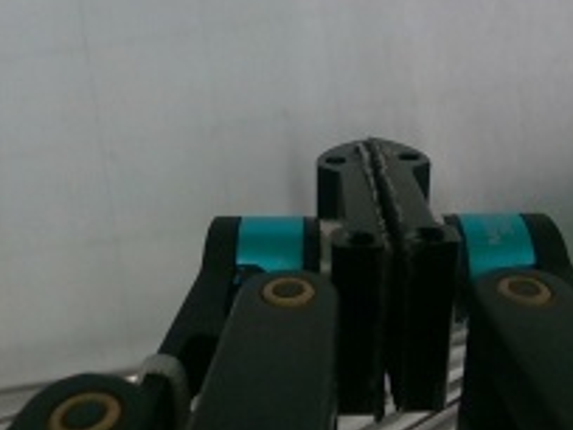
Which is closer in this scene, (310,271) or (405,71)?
(310,271)

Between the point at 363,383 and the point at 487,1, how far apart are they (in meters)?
0.08

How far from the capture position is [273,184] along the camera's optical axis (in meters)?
0.12

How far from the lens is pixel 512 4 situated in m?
0.11

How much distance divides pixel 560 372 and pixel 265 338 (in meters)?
0.03

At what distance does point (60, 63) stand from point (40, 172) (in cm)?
2.2

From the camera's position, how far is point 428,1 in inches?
4.44

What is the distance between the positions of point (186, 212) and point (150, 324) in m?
0.02

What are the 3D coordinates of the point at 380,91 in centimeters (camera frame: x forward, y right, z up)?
(11.5, 1.8, 2.4)

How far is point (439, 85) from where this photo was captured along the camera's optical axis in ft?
0.38

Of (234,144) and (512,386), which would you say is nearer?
(512,386)

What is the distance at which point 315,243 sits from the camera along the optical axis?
0.08 m

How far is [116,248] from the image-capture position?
122mm

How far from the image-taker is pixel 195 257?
4.76 inches

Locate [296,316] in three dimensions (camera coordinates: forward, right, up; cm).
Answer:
(6.6, 0.1, -1.1)

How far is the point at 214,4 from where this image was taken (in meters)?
0.12

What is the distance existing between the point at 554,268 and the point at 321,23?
0.208ft

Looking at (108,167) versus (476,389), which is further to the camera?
(108,167)

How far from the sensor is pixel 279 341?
63 millimetres

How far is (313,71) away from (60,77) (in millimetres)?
49

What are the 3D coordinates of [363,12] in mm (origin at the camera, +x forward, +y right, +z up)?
(114, 15, 39)
